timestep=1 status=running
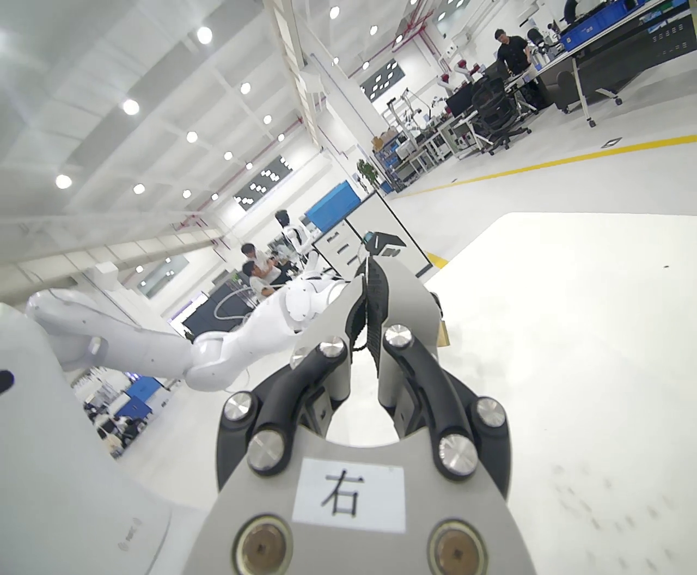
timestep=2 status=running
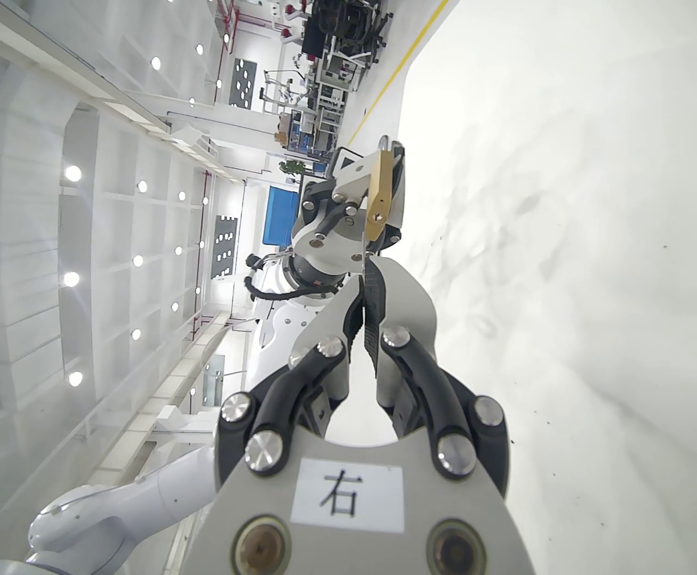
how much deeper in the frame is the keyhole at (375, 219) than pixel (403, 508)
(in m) 0.10 m.
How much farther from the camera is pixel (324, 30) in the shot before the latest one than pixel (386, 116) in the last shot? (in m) 1.08 m.
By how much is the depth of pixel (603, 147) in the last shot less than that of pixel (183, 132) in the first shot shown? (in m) 3.73 m.
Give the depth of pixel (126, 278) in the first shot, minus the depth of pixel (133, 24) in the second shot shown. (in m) 2.41 m.
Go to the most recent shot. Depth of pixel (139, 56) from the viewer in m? 3.31 m.
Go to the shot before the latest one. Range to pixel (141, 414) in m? 4.67 m.
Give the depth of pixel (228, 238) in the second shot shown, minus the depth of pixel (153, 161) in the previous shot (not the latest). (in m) 2.38 m.
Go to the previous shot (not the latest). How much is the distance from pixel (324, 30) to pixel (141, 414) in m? 7.59 m.
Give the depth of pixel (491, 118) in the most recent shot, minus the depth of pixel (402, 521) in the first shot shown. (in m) 0.21 m.
